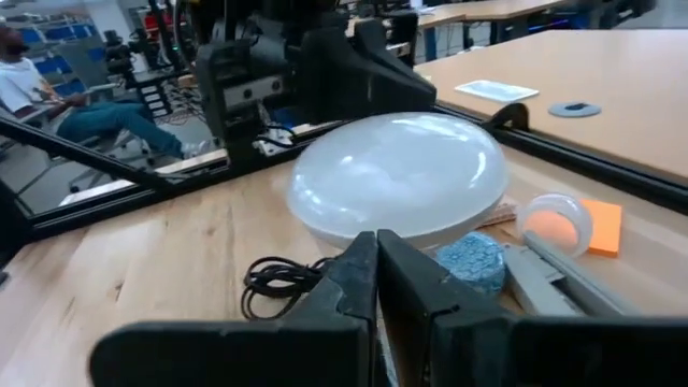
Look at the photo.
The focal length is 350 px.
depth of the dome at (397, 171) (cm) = 15.5
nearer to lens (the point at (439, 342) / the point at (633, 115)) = point at (439, 342)
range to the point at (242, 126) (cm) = 20.8
